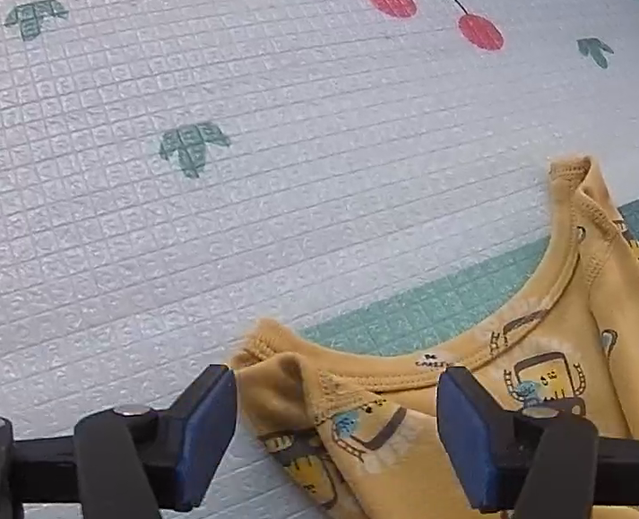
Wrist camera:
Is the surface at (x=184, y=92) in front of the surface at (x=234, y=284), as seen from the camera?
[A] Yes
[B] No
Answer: B
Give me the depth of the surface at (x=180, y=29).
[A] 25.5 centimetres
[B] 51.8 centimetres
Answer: A
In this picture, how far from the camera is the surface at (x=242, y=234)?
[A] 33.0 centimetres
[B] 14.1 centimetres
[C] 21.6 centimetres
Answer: C
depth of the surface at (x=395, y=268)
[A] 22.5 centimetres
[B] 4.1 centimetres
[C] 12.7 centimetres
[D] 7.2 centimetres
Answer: A
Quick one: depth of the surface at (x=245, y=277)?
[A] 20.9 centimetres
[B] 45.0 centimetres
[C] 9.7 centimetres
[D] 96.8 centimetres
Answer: A
